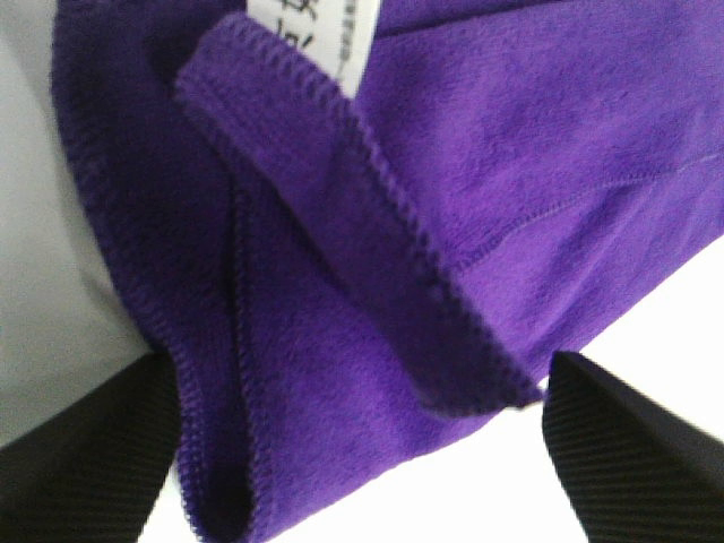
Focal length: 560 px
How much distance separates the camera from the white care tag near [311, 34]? About 112mm.
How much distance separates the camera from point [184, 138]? About 109mm.
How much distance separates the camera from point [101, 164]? About 100mm.
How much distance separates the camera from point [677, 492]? About 76mm.
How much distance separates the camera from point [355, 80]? About 120mm.
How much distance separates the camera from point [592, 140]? About 179mm.
